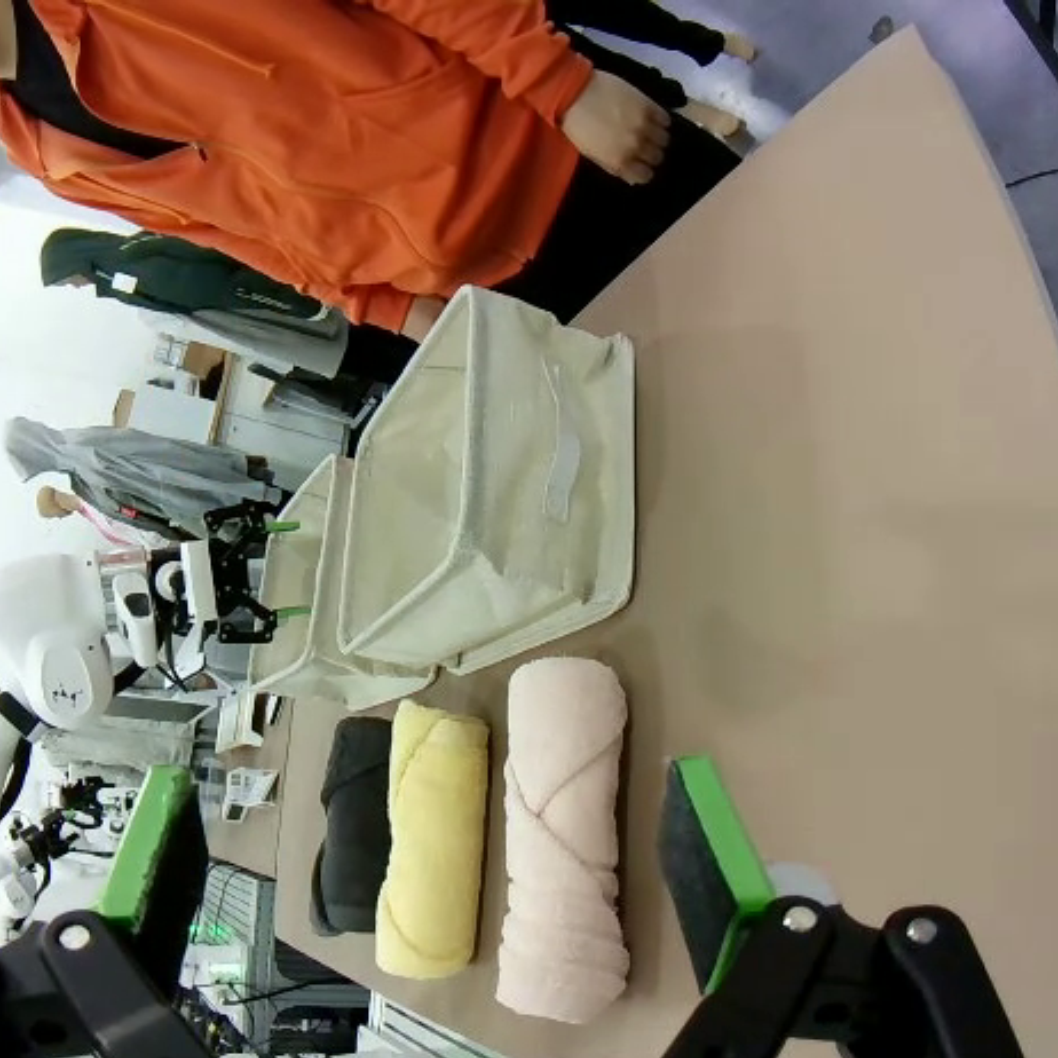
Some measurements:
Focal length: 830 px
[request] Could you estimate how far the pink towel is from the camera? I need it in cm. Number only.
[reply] 45.8
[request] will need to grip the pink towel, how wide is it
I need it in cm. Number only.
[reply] 6.9
